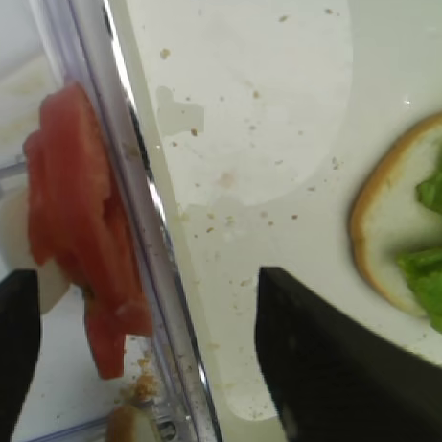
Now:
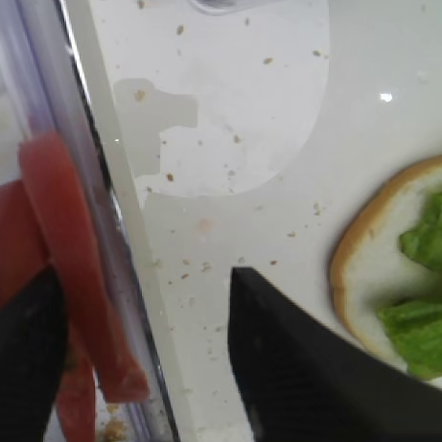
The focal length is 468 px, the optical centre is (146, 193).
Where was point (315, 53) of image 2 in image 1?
[327, 11]
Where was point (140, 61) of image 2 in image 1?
[165, 21]
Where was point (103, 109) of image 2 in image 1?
[131, 67]
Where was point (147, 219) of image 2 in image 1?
[173, 173]
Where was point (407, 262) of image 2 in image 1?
[425, 211]
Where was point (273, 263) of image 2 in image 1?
[294, 217]
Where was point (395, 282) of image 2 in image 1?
[414, 232]
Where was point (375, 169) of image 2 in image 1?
[390, 123]
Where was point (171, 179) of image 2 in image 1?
[195, 134]
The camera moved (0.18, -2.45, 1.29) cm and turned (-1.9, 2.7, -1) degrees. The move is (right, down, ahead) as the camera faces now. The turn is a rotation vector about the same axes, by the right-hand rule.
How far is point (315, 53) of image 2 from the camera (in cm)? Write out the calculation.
In image 1: (327, 11)
Lens distortion: small
With the camera's turn undone = (327, 11) rotated by (1.9, -2.7, 1) degrees = (308, -1)
Disparity in y = -1 - 53 = -54 px
Pixels from centre = -1 - 193 = -194 px
Depth = (focal length * move down - pixels from centre * move ahead) / disparity = (468 * (-2.45) - (-194) * 1.29) / (-54) = (-1146.6 - (-250.26)) / (-54) = -896.34 / (-54) = 16.6 cm
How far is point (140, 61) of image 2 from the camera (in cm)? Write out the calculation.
In image 1: (165, 21)
Lens distortion: small
With the camera's turn undone = (165, 21) rotated by (1.9, -2.7, 1) degrees = (146, 4)
Disparity in y = 4 - 61 = -57 px
Pixels from centre = 4 - 193 = -189 px
Depth = (focal length * move down - pixels from centre * move ahead) / disparity = (468 * (-2.45) - (-189) * 1.29) / (-57) = (-1146.6 - (-243.81)) / (-57) = -902.79 / (-57) = 15.8 cm
